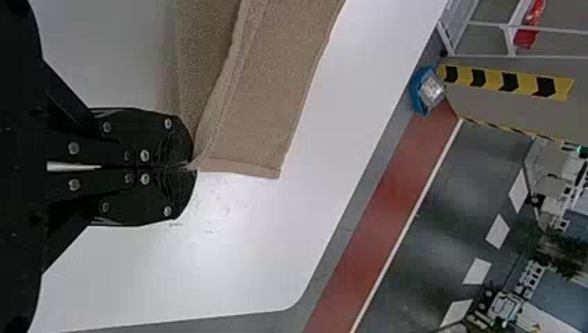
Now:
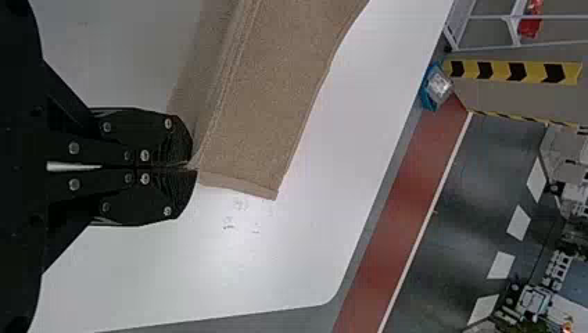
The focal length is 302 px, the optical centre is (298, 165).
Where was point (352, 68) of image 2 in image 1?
[331, 59]
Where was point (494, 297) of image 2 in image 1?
[467, 302]
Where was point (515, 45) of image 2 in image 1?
[510, 55]
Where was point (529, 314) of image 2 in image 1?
[499, 319]
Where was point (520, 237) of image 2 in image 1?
[498, 246]
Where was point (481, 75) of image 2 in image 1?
[474, 83]
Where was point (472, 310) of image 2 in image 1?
[445, 313]
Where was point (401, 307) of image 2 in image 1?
[376, 307]
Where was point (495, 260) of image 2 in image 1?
[472, 266]
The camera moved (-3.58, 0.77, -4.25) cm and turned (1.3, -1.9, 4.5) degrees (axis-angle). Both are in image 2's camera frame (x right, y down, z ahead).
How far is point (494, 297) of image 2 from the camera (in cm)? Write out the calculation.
Same point in image 1: (467, 302)
Lens distortion: small
Without the rotation = (467, 302) rotated by (-1.3, 1.9, -4.5) degrees = (493, 299)
Parallax in y = 299 - 297 = 2 px, too small to triangulate
Depth by eye: about 626.2 cm
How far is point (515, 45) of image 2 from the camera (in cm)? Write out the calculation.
Same point in image 1: (510, 55)
Lens distortion: small
Without the rotation = (510, 55) rotated by (-1.3, 1.9, -4.5) degrees = (514, 43)
Parallax in y = 43 - 45 = -2 px, too small to triangulate
Depth by eye: about 185.5 cm
